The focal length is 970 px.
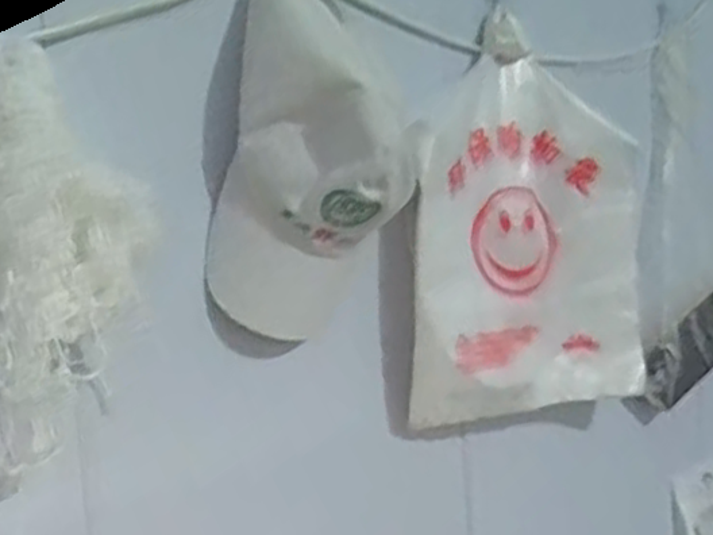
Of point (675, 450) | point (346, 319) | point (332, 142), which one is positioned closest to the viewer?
point (332, 142)

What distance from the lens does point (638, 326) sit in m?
1.101

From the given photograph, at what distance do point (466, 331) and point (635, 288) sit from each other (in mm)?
248

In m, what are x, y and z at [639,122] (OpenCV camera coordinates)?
(0.371, -0.191, 1.277)

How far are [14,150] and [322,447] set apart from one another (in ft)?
1.598

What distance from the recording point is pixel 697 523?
124.8cm

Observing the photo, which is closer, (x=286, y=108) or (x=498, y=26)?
(x=286, y=108)

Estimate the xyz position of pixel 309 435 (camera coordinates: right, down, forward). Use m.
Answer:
(-0.048, 0.174, 1.001)

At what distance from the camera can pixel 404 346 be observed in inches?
36.93

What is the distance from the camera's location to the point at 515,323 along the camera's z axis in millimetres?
1020

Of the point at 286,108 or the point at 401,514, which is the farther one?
the point at 401,514

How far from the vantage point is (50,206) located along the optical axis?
0.653 meters

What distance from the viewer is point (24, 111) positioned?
65.6 cm

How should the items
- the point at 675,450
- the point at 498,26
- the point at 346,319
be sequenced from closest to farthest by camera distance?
the point at 346,319, the point at 498,26, the point at 675,450

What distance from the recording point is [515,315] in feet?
3.359

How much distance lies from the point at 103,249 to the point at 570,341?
1.897 feet

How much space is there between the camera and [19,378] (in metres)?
0.656

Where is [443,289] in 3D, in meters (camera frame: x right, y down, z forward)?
(0.085, 0.022, 0.943)

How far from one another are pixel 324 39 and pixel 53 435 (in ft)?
1.235

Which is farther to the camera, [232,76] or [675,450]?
[675,450]

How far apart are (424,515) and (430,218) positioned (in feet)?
1.041

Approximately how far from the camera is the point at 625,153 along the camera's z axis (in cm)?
110.8

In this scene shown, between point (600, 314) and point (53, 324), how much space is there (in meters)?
0.644
